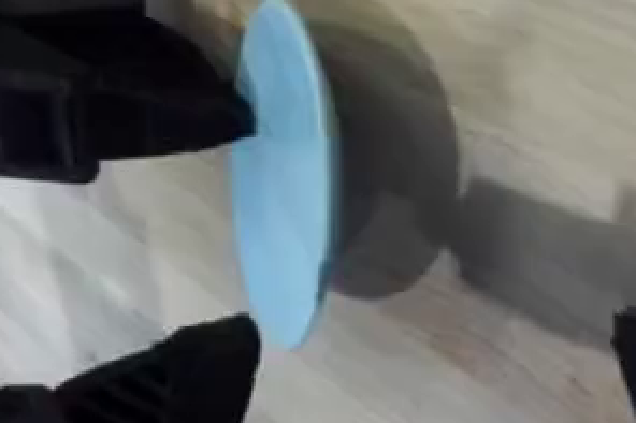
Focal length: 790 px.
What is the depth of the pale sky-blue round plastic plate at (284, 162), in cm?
24.6
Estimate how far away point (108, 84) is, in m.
0.25
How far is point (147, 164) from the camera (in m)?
0.36
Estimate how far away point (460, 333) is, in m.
0.28
